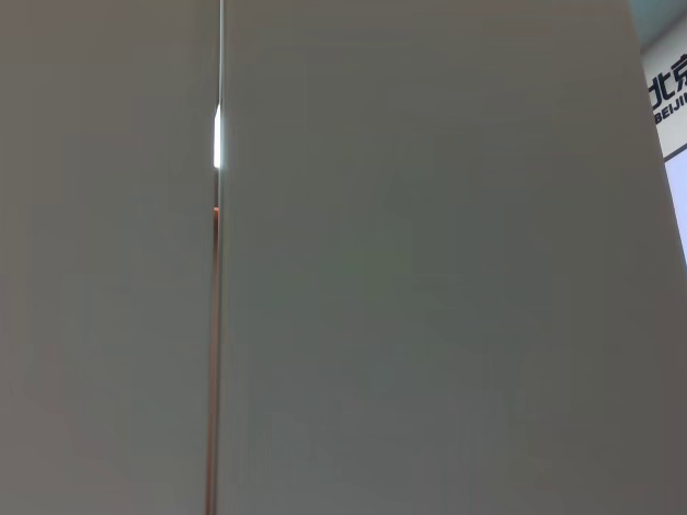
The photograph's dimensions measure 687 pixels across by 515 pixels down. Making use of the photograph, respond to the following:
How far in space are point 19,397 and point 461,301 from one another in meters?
0.316

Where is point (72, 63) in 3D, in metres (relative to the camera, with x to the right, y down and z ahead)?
(-0.194, -0.140, 0.484)

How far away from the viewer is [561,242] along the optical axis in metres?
0.567

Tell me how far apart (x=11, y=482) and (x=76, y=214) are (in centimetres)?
17.3

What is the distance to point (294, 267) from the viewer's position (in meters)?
0.489

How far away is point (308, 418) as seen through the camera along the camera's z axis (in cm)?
46.0

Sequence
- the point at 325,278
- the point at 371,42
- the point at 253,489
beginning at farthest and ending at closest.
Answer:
the point at 371,42, the point at 325,278, the point at 253,489

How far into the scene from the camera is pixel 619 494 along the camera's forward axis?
51.7 centimetres

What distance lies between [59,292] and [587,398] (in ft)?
1.319

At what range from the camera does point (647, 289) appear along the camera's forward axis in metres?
0.580

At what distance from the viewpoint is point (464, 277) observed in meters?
0.529

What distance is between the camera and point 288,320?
0.476 meters

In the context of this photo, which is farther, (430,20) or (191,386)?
(430,20)

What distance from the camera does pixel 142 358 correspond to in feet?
1.444

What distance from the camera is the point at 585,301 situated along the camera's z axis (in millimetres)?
557

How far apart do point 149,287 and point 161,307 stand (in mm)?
16

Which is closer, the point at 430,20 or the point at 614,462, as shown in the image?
the point at 614,462

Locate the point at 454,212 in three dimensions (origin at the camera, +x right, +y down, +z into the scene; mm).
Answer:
(91, -37, 543)

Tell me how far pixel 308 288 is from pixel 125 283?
0.127 metres

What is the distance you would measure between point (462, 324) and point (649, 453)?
0.186 metres

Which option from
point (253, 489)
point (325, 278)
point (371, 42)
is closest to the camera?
point (253, 489)

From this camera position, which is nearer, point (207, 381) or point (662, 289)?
point (207, 381)

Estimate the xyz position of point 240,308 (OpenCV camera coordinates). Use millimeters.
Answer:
(-73, 36, 468)
